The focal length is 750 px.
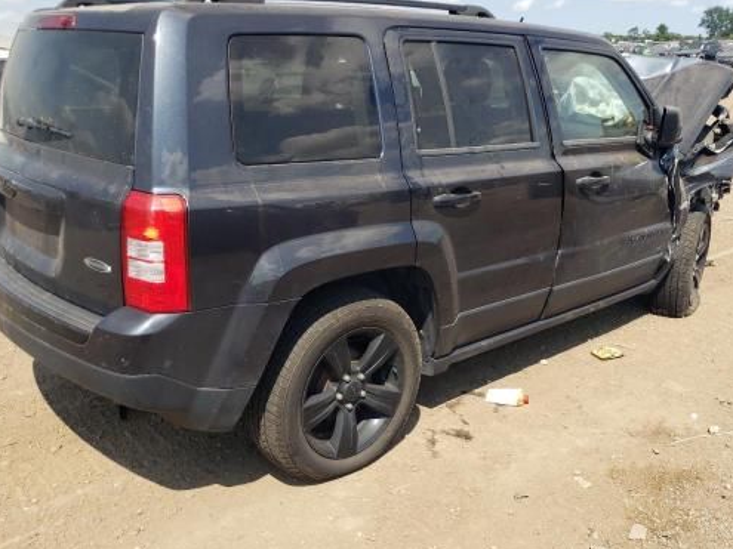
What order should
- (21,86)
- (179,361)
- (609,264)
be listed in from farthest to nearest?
(609,264) > (21,86) > (179,361)

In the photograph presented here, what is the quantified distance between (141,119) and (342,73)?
0.83 meters

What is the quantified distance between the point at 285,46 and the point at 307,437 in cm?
153

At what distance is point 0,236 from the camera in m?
3.24

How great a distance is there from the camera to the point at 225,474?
3.24 meters

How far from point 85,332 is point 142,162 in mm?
651

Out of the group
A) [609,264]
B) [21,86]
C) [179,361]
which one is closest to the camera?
[179,361]

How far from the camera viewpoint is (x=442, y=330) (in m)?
3.40

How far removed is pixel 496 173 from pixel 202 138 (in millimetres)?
1454

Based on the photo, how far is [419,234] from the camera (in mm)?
3089

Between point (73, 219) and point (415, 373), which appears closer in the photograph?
point (73, 219)

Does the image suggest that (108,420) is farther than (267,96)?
Yes

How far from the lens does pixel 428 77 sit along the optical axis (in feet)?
10.5

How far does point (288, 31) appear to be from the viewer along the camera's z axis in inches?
108

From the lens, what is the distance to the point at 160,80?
2463 mm

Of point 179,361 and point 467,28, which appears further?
point 467,28

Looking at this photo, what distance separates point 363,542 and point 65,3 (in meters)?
2.60

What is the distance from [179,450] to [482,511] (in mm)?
1353

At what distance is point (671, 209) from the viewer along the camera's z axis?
469 centimetres

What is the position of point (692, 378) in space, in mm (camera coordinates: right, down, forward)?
(1857, 589, 4300)

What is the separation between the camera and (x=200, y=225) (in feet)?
8.08

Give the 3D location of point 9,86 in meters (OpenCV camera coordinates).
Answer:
(-1.58, -0.83, 3.28)

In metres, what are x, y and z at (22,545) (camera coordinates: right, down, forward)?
(-1.26, 0.99, 2.77)
